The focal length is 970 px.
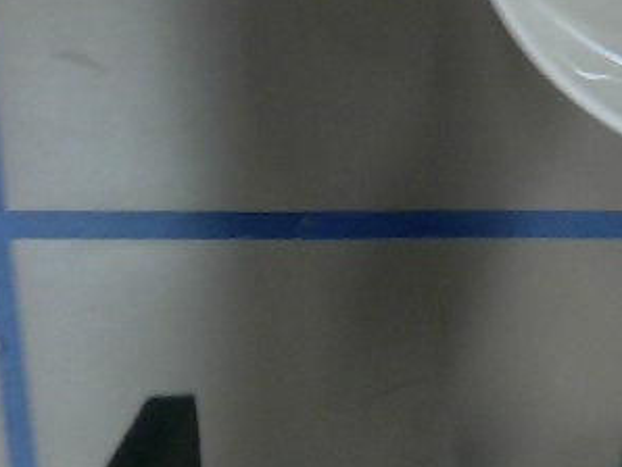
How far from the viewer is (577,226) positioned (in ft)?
1.025

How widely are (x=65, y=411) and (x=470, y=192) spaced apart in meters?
0.153

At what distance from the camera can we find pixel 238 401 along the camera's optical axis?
33.4 cm

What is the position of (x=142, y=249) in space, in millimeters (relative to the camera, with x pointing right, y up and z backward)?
(-53, -5, -317)

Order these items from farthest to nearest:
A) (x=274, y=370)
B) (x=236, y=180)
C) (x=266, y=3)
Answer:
(x=274, y=370), (x=236, y=180), (x=266, y=3)

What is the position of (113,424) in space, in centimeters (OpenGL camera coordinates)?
(-6.5, -6.3, -33.6)

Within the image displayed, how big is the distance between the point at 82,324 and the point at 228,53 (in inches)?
4.02

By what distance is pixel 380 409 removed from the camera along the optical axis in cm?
33.5

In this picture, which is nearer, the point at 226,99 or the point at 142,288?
the point at 226,99

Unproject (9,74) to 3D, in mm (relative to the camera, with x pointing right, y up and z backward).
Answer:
(-90, 48, -298)

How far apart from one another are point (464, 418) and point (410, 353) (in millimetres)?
31

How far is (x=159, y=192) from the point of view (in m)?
0.310

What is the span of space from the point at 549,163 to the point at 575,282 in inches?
1.69

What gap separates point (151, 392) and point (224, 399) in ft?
0.079

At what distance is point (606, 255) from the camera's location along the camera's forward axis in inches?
12.42

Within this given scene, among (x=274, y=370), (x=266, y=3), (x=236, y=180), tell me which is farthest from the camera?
(x=274, y=370)

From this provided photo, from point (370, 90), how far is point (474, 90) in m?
0.033

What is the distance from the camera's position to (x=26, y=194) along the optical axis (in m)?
0.311

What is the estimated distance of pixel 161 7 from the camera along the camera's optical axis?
0.945 feet

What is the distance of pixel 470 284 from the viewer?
32.0 centimetres

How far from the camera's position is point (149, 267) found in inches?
12.54

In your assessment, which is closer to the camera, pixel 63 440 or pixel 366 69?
pixel 366 69
